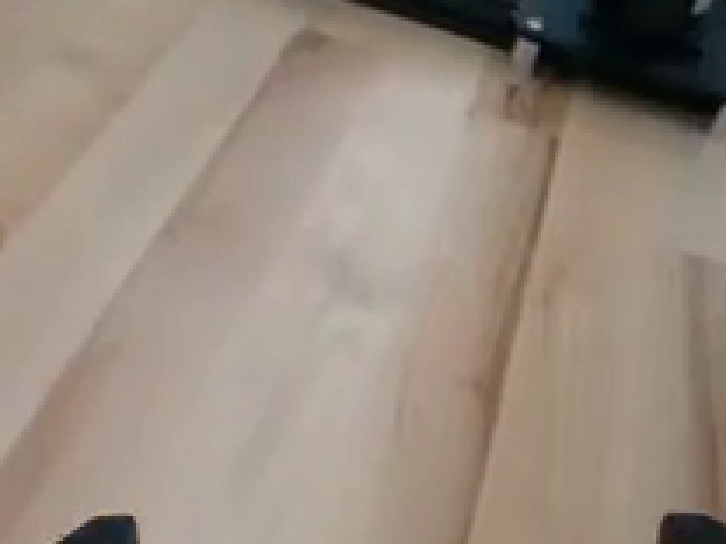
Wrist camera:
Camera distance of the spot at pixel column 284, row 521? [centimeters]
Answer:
about 33.8 cm
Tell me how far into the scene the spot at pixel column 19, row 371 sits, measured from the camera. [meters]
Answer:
about 0.360 m
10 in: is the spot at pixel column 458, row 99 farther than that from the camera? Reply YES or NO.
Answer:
YES
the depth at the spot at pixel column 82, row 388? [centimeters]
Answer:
about 36.1 cm
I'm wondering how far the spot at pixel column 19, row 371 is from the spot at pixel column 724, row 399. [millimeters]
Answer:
about 258 mm
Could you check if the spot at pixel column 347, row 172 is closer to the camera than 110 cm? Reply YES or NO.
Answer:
YES
